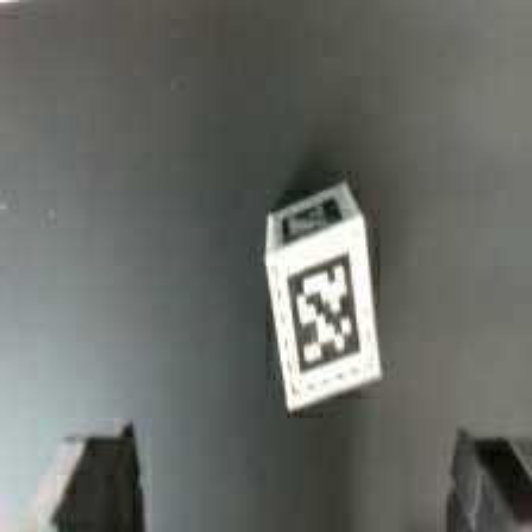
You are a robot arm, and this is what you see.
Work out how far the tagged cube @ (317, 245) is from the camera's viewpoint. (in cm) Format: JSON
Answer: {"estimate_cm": 11.4}
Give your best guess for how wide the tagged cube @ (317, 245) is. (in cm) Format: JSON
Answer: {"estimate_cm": 3.1}
